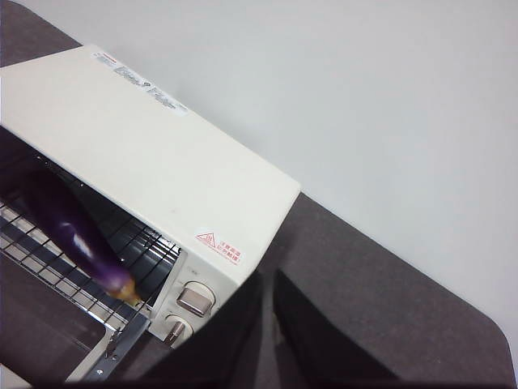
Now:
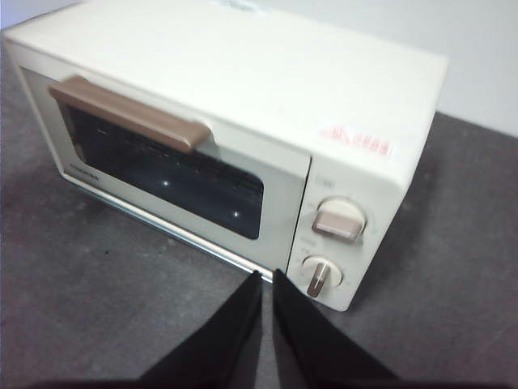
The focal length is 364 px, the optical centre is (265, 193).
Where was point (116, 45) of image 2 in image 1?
[49, 122]
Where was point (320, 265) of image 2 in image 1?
[179, 323]
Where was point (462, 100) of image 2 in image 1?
[321, 190]
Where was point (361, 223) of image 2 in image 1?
[211, 301]
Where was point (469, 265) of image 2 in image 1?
hidden
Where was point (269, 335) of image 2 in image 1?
[126, 371]
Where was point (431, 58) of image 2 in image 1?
[289, 182]
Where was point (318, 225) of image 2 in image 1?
[181, 300]
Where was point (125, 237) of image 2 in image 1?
[9, 268]
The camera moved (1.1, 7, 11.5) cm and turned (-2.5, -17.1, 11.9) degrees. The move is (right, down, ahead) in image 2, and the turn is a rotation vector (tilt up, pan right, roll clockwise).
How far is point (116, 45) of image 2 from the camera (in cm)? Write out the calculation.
Same point in image 1: (49, 122)
Lens distortion: small
With the camera's turn undone = (49, 122) rotated by (2.5, 17.1, -11.9) degrees = (166, 145)
Parallax in y = 145 − 45 = 100 px
Pixels from centre = 145 − 193 = -48 px
Depth = (focal length × move down − pixels from centre × move ahead) ÷ parallax = (364 × 7 − (-48) × 11.5) ÷ 100 = (2548 − (-552)) ÷ 100 = 3100 ÷ 100 = 31.0 cm
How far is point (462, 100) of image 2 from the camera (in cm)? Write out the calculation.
Same point in image 1: (321, 190)
Lens distortion: small
With the camera's turn undone = (321, 190) rotated by (2.5, 17.1, -11.9) degrees = (437, 148)
Parallax in y = 148 − 100 = 48 px
Pixels from centre = 148 − 193 = -45 px
Depth = (focal length × move down − pixels from centre × move ahead) ÷ parallax = (364 × 7 − (-45) × 11.5) ÷ 48 = (2548 − (-517.5)) ÷ 48 = 3065.5 ÷ 48 = 63.9 cm
